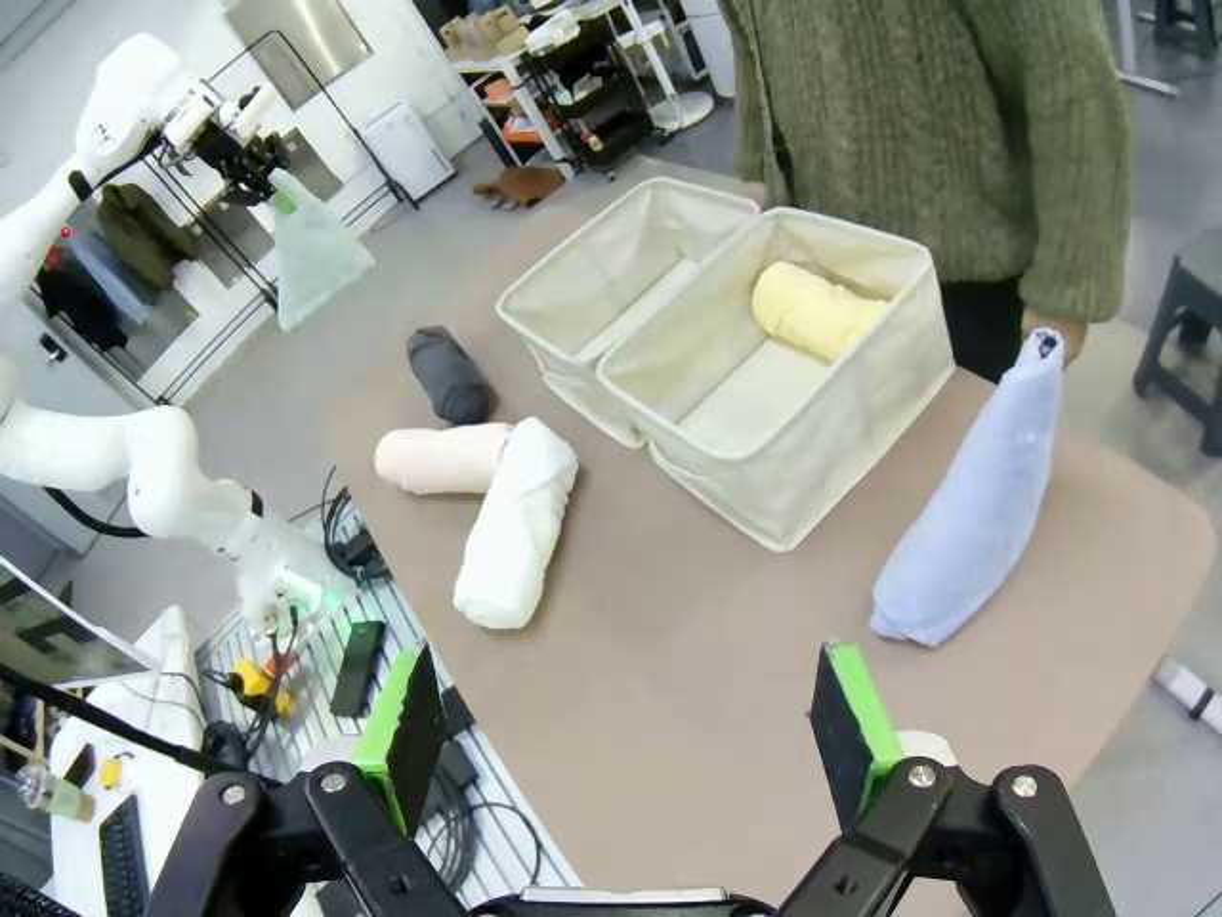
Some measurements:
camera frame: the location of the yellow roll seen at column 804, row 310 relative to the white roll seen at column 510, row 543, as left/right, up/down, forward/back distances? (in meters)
0.296 m to the right, 0.235 m up, 0.006 m forward
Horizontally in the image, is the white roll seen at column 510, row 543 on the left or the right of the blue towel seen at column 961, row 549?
left
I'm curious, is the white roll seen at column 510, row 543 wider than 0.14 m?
no
